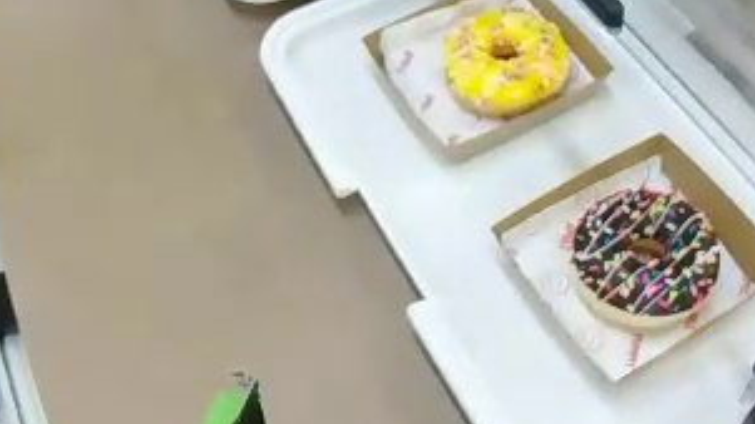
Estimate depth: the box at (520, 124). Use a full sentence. The estimated depth of the box at (520, 124) from the camera is 64.4 centimetres.
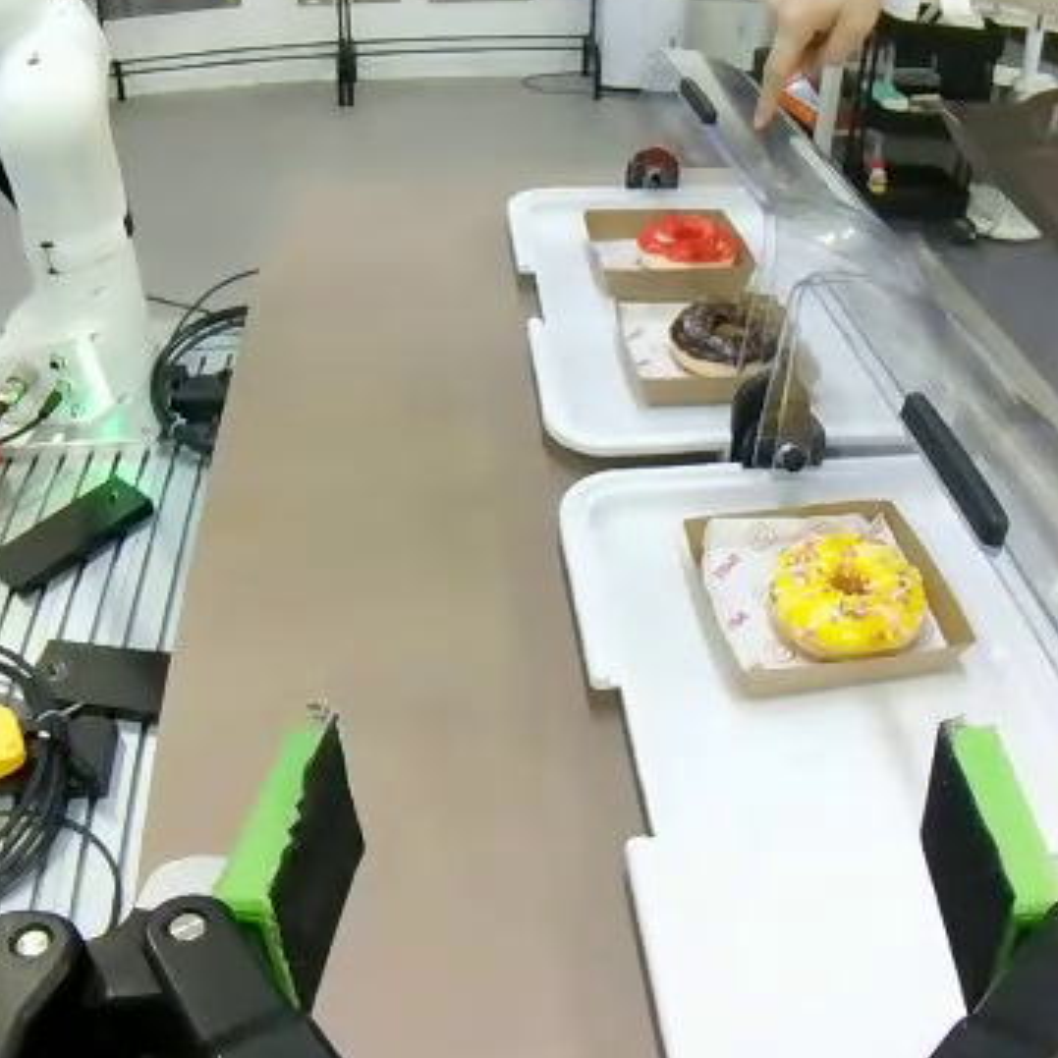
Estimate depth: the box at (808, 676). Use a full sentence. The estimated depth of the box at (808, 676) from the camera is 57.5 centimetres.
